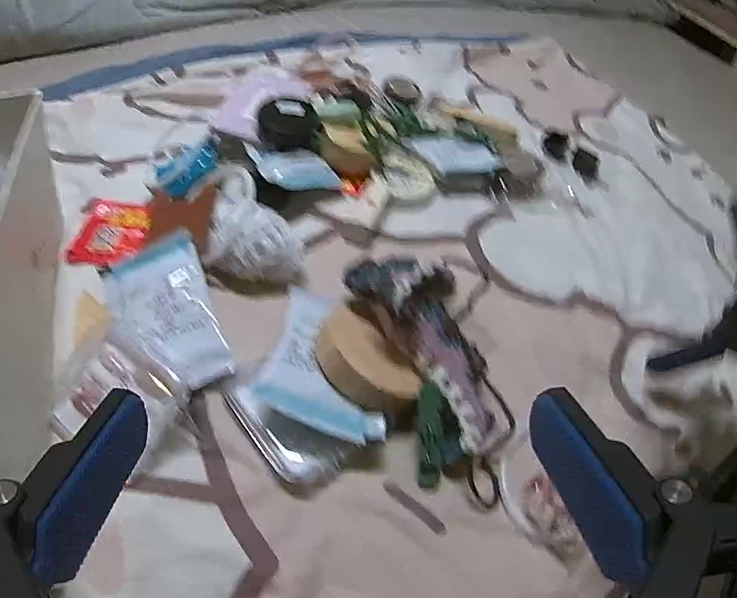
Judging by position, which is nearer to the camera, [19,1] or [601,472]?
[601,472]

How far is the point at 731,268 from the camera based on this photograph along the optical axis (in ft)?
1.240

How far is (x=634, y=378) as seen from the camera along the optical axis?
0.282 meters

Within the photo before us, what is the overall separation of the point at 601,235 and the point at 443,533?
29.0 cm

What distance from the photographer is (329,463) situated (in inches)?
8.64

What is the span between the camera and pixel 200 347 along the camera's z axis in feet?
0.797

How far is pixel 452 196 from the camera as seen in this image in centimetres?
38.3

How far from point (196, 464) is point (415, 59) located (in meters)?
0.516

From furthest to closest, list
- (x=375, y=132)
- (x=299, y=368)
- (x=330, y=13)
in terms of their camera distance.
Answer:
(x=330, y=13), (x=375, y=132), (x=299, y=368)

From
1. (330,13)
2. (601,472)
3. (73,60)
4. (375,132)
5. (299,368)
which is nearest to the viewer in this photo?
(601,472)

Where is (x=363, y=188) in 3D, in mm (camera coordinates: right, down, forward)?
(-3, -88, 362)

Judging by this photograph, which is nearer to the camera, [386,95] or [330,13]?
[386,95]

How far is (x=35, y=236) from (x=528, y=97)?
1.849 ft

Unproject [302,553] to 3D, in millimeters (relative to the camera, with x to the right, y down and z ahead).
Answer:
(-30, 125, 201)

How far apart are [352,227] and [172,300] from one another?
0.137m

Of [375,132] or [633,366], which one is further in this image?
[375,132]

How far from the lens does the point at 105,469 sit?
8.2cm

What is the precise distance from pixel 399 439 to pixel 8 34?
0.791 m

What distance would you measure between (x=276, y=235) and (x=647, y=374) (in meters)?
0.271

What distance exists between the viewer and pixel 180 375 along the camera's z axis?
227mm

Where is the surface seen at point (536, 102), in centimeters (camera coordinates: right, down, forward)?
(22.0, -24.6, 53.1)

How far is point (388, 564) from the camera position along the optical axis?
20.2 cm

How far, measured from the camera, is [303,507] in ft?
0.706
